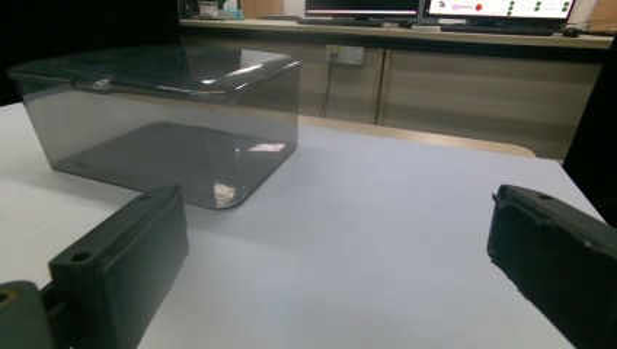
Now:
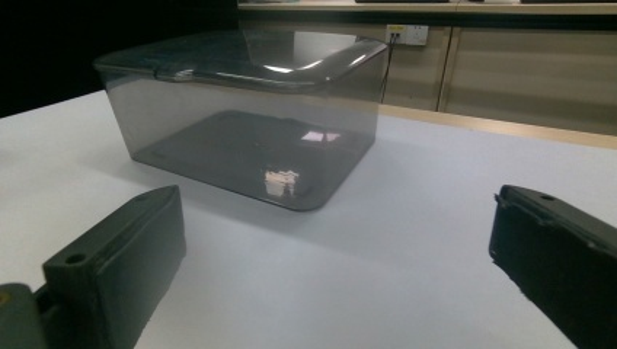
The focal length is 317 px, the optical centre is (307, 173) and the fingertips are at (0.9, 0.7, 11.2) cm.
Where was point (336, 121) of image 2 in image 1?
[252, 129]
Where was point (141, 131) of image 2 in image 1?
[63, 141]
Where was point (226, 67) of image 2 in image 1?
[142, 78]
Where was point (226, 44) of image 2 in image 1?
[149, 57]
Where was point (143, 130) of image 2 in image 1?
[65, 140]
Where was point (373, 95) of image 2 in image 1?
[291, 106]
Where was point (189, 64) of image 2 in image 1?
[107, 74]
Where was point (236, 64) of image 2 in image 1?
[153, 75]
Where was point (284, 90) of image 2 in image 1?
[196, 99]
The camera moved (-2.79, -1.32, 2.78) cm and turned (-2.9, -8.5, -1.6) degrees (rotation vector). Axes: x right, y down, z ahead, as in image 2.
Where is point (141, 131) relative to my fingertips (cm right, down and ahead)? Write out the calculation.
Same point in image 1: (63, 141)
Lens distortion: small, but the shift is too small to rely on once the turn is undone
Depth ≈ 29.3 cm
Right of the camera = (x - centre x) × depth / focal length = (141 - 307) × 29.3 / 317 = -15.3 cm
Down from the camera = (y - centre y) × depth / focal length = (131 - 173) × 29.3 / 317 = -3.9 cm
From the fingertips = (right, down, depth) - fingertips = (-15.3, -3.9, 29.3) - (0.9, 0.7, 11.2) = (-16.2, -4.6, 18.1) cm
If I closed now, would that point be between the fingertips? no
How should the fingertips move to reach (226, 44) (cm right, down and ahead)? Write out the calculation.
Same point in image 1: (149, 57)
Lens distortion: small
Corrected for the turn = (149, 57) rotated by (2.9, 8.5, 1.6) degrees = (205, 42)
Parallax in x = 205 - 226 = -21 px
Pixels from centre = 205 - 307 = -102 px
Depth = (focal length × move right - pixels from centre × move ahead) / parallax = (317 × (-2.79) - (-102) × 2.78) / (-21) = (-884.43 - (-283.56)) / (-21) = -600.87 / (-21) = 28.6 cm
Right of the camera ≈ -7.4 cm
Down from the camera ≈ -11.8 cm
From the fingertips = (right, down, depth) - fingertips = (-7.4, -11.8, 28.6) - (0.9, 0.7, 11.2) = (-8.3, -12.5, 17.4) cm
If I closed now, would that point be between the fingertips? no
